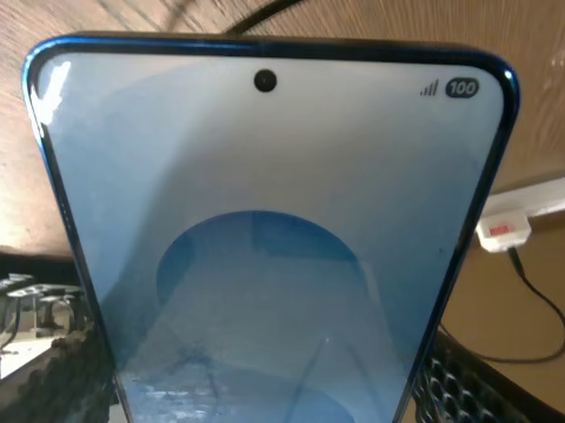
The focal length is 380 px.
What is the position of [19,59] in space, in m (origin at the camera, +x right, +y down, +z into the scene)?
(-0.106, -0.061, 0.149)

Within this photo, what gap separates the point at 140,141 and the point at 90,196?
15mm

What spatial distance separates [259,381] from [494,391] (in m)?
0.050

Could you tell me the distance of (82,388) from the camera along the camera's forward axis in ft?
0.255

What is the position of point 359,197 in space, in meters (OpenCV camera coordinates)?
(0.013, -0.002, 0.066)

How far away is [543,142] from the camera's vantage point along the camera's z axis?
323 mm

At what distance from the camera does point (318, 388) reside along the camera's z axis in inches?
3.64

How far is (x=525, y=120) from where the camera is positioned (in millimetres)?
277

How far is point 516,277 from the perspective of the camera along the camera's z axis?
763mm

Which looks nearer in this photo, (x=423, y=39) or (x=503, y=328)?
(x=423, y=39)

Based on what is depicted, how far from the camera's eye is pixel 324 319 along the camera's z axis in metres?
0.082

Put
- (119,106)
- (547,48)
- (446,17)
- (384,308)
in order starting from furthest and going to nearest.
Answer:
(547,48)
(446,17)
(384,308)
(119,106)

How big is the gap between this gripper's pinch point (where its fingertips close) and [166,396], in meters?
0.029

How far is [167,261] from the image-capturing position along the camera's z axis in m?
0.074

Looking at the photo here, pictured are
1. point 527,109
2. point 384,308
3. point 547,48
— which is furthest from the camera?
point 527,109

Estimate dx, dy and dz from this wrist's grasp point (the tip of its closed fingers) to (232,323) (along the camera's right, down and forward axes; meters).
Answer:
(-0.007, -0.010, -0.013)

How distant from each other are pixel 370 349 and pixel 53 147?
0.245ft

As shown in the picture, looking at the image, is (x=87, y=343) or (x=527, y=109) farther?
(x=527, y=109)

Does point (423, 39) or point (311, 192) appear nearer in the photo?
point (311, 192)

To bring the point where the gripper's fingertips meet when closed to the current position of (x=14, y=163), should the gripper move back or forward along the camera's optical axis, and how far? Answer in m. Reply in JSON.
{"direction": "forward", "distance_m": 0.127}

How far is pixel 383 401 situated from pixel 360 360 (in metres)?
0.015

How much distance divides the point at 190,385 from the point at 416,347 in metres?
0.055

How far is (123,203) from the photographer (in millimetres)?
67

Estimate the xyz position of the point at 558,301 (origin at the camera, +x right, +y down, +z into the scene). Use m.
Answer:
(0.515, 0.168, 0.724)

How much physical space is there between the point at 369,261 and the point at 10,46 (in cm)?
15.8

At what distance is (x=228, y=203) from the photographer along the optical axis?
67 mm

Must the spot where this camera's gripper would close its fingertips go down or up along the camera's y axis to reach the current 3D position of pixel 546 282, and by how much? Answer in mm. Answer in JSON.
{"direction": "down", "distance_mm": 102}
